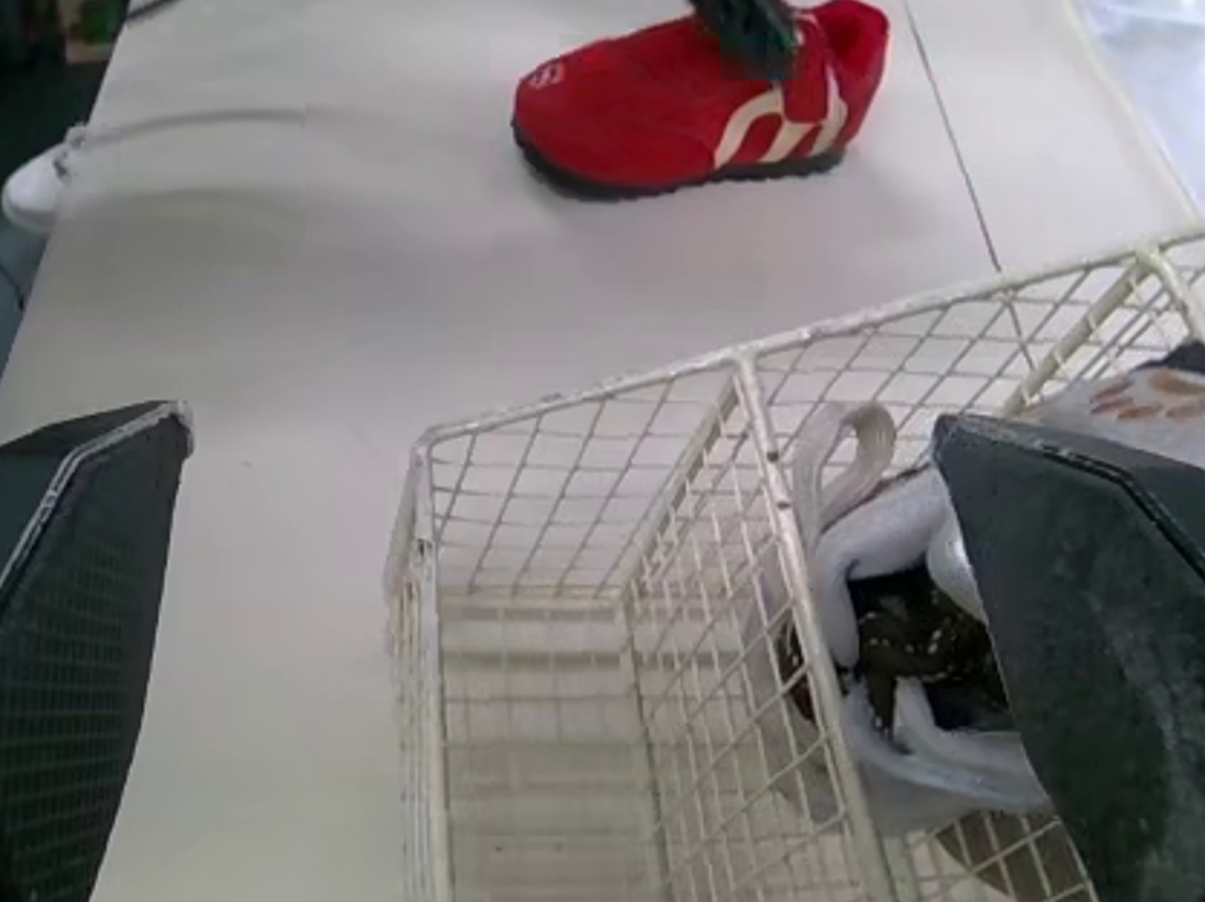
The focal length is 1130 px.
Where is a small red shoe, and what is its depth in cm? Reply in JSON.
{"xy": [647, 113], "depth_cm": 40.9}
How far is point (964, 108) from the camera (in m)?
0.506
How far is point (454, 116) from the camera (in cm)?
44.7
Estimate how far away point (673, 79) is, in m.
0.412
